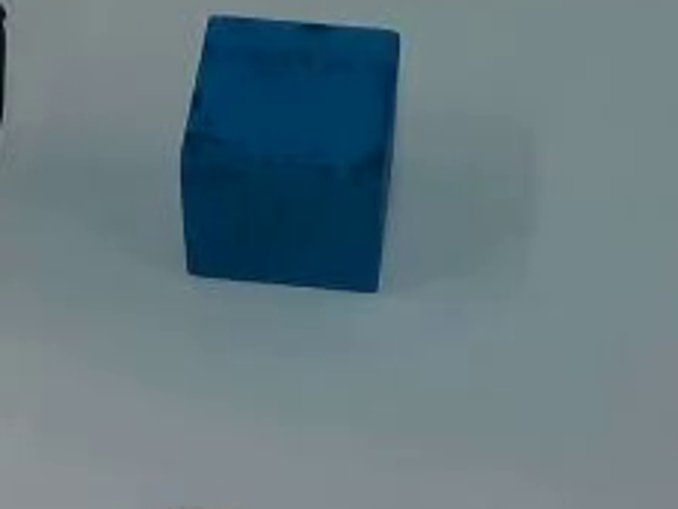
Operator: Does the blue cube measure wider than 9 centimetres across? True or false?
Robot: false
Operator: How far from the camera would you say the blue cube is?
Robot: 44.4 centimetres
